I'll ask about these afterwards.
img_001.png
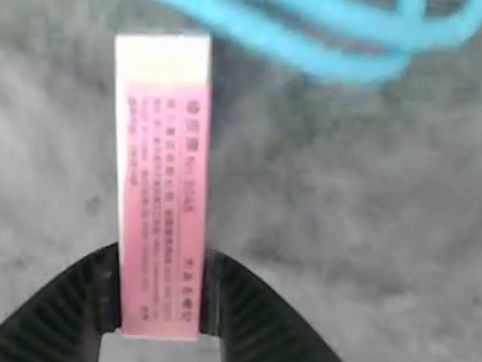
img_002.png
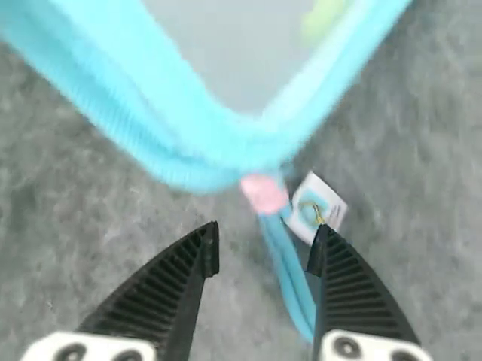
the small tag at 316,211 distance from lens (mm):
163
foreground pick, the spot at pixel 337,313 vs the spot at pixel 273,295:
spot at pixel 337,313
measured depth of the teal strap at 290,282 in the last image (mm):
161
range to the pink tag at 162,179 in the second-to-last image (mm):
110
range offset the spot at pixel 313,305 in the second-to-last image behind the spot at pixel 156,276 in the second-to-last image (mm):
40
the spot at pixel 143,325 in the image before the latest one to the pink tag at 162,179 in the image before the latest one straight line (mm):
36
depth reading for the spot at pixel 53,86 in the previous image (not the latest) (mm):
130
